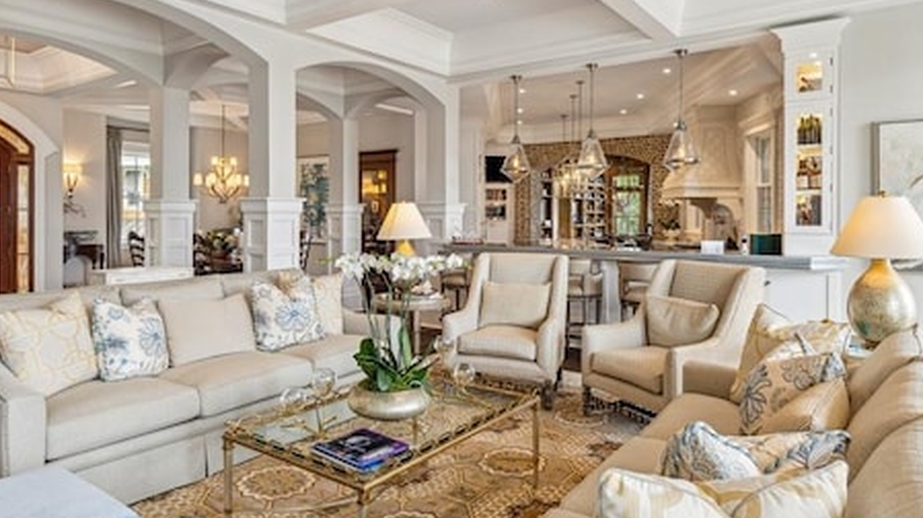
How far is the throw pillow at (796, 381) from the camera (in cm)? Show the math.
Opposite edges: (739, 417), (841, 354)
Actual size ≈ 40.0 cm
Size in pixels = √((841 − 739)² + (417 − 354)²) = 120 px
Focal length ≈ 650 px
Distance = focal length × actual size / size in pixels = 650 × 40.0 / 120 = 216.7 cm
